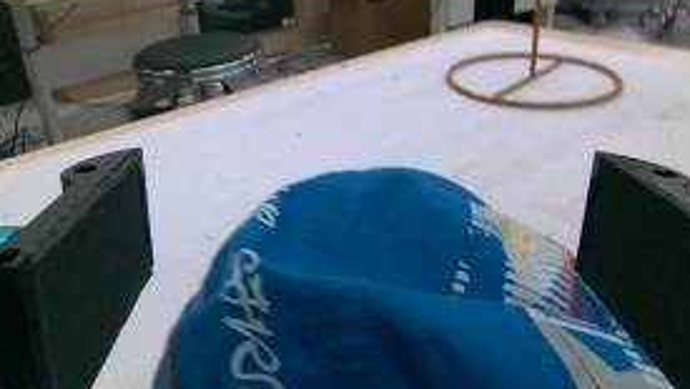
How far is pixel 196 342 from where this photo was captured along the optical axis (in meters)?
0.12

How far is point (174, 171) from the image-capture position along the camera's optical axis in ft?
1.28

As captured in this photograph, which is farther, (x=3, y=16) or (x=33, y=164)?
(x=3, y=16)

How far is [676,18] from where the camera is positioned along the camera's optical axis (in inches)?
120.52

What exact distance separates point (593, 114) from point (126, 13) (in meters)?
2.30

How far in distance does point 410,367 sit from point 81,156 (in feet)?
1.24

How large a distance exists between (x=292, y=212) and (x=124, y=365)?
0.13m

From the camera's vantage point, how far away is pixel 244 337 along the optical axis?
0.401ft

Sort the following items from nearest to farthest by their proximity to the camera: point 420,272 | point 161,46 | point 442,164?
1. point 420,272
2. point 442,164
3. point 161,46

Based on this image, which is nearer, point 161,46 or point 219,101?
point 219,101

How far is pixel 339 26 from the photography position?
2.76 meters

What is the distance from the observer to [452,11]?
87.75 inches

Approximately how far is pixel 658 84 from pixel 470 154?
0.24 m

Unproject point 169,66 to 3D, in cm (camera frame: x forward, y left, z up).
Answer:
(117.8, 39.3, 28.6)

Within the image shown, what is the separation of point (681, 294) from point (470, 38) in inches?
25.27

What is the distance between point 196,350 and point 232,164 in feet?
0.93

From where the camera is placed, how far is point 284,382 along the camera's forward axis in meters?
0.12

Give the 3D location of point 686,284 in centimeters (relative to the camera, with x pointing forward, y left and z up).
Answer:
(7.8, -4.6, -1.2)

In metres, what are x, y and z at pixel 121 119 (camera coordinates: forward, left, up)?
(2.203, 0.934, 0.314)

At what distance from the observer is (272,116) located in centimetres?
47.6

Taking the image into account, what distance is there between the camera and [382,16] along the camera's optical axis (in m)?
2.65

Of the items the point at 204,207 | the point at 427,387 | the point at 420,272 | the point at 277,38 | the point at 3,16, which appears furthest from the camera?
the point at 277,38

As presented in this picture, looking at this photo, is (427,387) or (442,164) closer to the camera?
(427,387)
